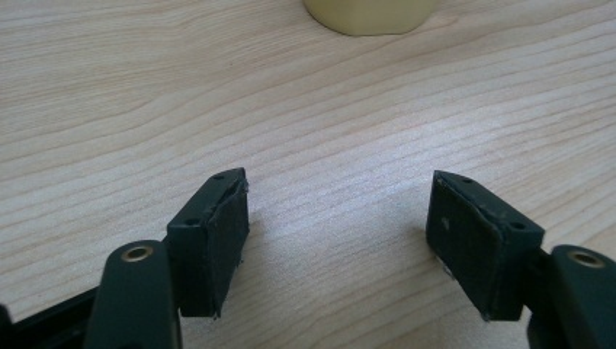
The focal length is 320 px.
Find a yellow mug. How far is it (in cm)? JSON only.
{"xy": [356, 18], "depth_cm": 14.8}
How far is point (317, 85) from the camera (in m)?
0.140
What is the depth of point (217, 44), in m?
0.153
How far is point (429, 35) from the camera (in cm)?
15.8
